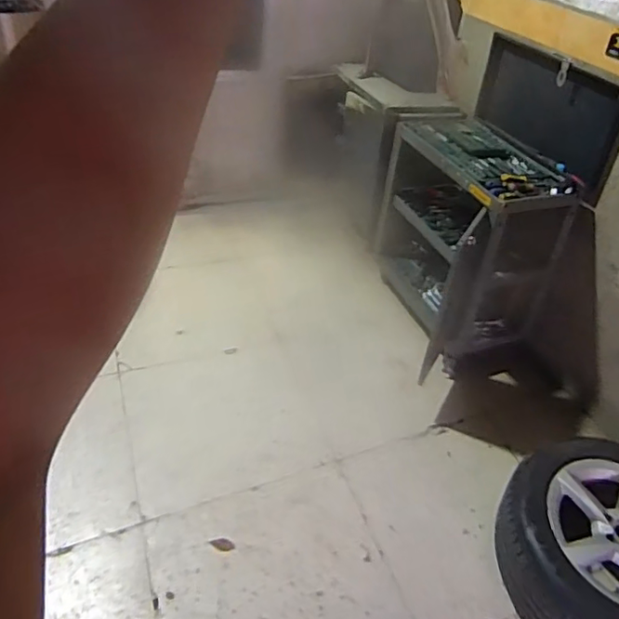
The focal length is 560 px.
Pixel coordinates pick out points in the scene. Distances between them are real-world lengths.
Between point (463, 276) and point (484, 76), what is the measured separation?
0.983 meters

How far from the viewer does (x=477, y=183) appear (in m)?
2.009

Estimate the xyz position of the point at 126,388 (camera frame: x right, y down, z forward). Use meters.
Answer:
(-0.647, 0.266, 2.163)

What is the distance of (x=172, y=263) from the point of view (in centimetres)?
265.4

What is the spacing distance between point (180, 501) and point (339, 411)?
604 millimetres

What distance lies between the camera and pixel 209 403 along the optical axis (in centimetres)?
210.2

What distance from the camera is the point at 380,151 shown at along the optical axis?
99.60 inches

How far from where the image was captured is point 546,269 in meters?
2.095

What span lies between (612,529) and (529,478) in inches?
9.80

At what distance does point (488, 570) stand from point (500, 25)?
2075 millimetres

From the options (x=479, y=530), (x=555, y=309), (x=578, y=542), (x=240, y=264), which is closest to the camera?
(x=578, y=542)

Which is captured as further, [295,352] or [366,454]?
[295,352]

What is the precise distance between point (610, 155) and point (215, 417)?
1682 millimetres

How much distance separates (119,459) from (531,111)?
2.020m

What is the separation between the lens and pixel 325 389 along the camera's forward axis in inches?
85.41

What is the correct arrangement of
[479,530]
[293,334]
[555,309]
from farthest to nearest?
[293,334] → [555,309] → [479,530]

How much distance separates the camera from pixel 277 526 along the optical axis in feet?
5.788

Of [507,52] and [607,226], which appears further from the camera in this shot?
[507,52]

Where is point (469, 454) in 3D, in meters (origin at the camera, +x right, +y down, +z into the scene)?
(0.562, 0.490, 2.003)

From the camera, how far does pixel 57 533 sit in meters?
1.965

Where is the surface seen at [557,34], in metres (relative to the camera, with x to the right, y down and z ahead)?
(0.965, -1.068, 1.974)

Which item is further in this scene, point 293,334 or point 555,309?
point 293,334

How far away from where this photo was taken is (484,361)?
87.81 inches
